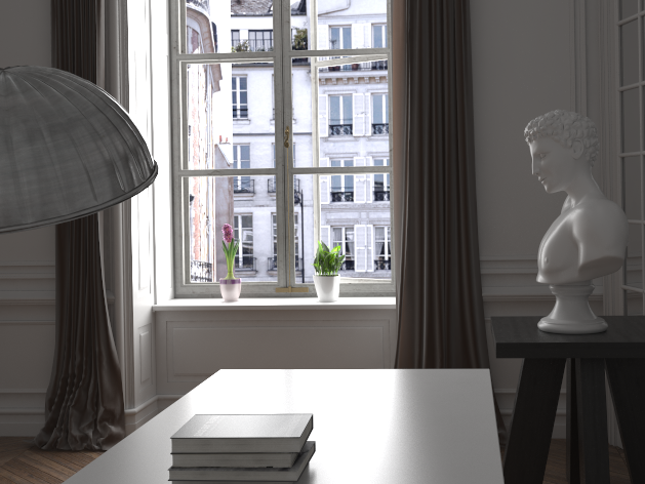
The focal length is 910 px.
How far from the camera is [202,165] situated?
860 centimetres

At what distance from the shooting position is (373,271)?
8.56m

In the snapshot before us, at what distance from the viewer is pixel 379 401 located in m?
2.55

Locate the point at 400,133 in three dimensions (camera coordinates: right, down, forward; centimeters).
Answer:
(42, -58, 481)

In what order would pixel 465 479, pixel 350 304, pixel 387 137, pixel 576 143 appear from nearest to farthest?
pixel 465 479 → pixel 576 143 → pixel 350 304 → pixel 387 137

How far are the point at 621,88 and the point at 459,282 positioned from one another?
4.29 ft

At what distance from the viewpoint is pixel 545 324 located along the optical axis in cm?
370

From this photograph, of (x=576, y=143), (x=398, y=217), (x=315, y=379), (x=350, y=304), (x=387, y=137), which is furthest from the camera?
(x=387, y=137)

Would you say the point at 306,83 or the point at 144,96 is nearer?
the point at 144,96

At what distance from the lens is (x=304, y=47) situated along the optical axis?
8.53 metres

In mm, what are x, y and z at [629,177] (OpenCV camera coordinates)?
(1526, -317, 4404)

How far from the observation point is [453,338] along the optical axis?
4782 millimetres

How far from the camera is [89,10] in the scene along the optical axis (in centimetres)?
506

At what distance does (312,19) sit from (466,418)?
429 cm

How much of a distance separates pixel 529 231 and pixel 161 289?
2.27 metres

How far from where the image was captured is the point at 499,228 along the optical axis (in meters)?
4.86

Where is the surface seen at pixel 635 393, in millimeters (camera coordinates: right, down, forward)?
(1299, 629, 3713)

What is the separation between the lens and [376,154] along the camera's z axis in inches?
334

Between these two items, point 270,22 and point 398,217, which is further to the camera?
point 270,22

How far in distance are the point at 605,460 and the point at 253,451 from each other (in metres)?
2.11

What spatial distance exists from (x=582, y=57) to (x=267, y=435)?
354cm

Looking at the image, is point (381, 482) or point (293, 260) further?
point (293, 260)

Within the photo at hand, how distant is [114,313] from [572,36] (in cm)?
295
